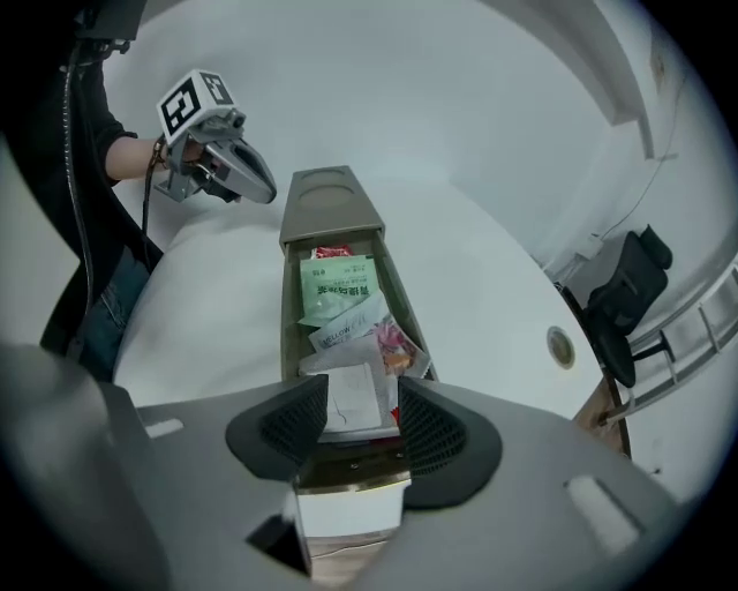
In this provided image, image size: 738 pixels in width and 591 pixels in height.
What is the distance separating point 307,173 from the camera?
0.959 feet

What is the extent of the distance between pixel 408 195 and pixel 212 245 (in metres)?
0.45

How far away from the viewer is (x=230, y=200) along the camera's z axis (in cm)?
20.4

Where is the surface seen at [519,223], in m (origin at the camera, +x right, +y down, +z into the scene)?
(0.748, -0.337, 0.664)

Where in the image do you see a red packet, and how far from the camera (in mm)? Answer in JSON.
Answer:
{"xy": [332, 251], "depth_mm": 191}

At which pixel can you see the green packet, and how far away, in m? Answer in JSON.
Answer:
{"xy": [336, 285], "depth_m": 0.185}

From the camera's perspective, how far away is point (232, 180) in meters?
0.15

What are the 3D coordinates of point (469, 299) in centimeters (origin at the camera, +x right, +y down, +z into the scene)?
(14.0, 1.1, 21.9)

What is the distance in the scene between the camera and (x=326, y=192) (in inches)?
9.59

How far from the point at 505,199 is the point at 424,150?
1.410ft

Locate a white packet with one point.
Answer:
[347, 387]

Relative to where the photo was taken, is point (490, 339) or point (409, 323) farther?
point (490, 339)

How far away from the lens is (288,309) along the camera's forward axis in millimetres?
148

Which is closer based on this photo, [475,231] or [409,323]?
[409,323]

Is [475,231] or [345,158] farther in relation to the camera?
[345,158]

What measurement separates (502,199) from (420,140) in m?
0.44

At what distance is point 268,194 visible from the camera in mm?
185

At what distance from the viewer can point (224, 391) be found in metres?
0.14

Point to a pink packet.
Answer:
[394, 343]

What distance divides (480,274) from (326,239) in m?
0.23

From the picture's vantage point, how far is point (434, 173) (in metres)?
0.44
